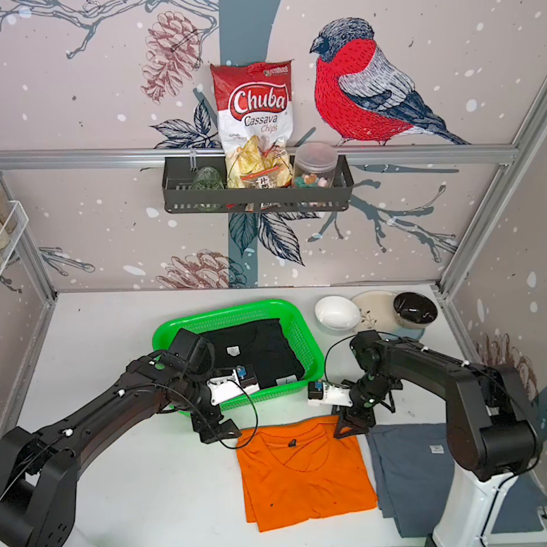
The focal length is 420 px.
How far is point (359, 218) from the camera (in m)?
1.134
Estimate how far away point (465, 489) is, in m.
0.579
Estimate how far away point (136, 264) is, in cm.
122.0
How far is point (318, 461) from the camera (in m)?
0.890
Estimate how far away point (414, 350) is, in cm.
70.7
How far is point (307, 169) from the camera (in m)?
0.834
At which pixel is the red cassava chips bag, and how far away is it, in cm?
(258, 154), 84.1 cm
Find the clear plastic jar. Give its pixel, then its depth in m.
(316, 161), 0.839 m
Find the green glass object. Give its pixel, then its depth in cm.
(208, 176), 91.6 cm
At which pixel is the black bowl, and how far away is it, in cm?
(412, 310), 113.0 cm
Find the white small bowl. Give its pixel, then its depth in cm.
(337, 312), 113.0 cm
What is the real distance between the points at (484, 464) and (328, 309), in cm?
65.1
